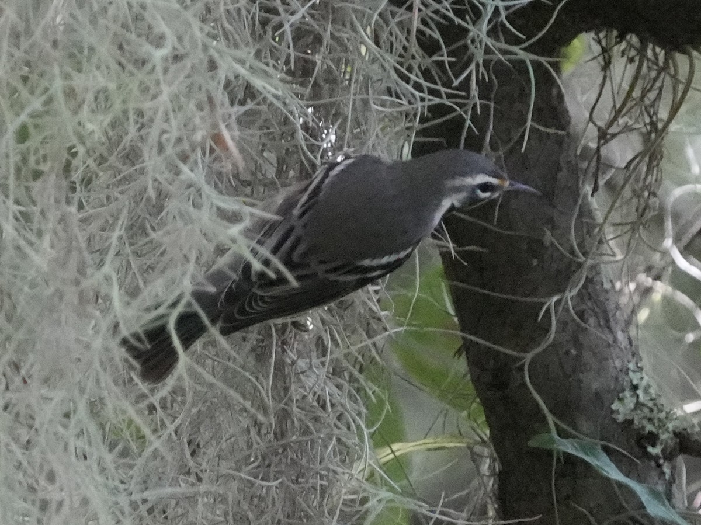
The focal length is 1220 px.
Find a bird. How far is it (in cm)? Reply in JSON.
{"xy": [322, 244], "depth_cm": 36.1}
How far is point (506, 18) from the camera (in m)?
0.351
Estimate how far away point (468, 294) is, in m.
0.373
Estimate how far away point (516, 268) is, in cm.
36.4
